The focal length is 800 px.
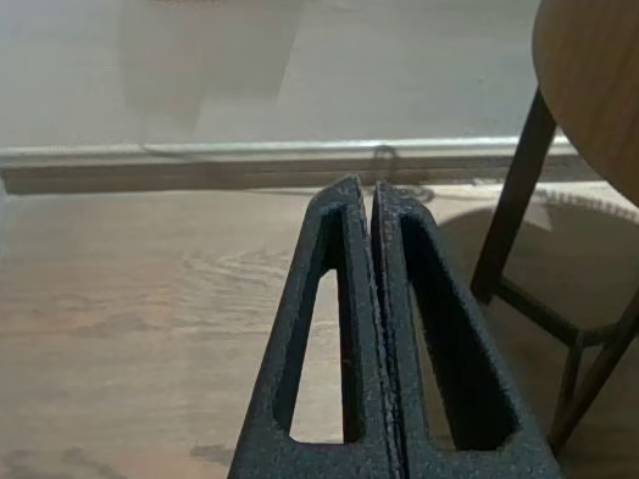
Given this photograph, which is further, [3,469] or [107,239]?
[107,239]

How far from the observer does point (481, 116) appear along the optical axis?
1031 mm

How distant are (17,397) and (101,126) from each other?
34.8 cm

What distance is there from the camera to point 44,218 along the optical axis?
3.513 ft

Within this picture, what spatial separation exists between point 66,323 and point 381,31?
517mm

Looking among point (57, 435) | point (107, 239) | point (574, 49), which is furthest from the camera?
point (107, 239)

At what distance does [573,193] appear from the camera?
1119 mm

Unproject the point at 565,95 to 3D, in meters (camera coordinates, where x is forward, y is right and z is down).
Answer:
(0.549, 0.169, -0.099)

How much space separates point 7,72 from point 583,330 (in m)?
0.732

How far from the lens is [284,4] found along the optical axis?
859 millimetres

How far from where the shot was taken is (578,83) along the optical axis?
20.83 inches

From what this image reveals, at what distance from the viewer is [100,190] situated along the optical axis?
108.9 centimetres

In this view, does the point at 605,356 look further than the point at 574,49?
Yes

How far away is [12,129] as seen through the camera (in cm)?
99.4

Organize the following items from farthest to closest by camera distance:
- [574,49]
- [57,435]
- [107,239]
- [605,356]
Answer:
[107,239], [57,435], [605,356], [574,49]

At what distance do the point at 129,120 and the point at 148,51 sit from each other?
0.393 ft

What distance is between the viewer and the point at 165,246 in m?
1.047

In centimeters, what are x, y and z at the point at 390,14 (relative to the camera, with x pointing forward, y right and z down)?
(87.9, 7.9, -25.0)

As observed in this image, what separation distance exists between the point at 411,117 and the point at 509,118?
0.427 feet

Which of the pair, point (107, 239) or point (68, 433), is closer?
point (68, 433)

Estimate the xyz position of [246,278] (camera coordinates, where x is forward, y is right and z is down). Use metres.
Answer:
(1.019, -0.094, 0.050)

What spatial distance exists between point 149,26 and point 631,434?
2.326 ft

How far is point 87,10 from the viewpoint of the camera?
0.849 meters
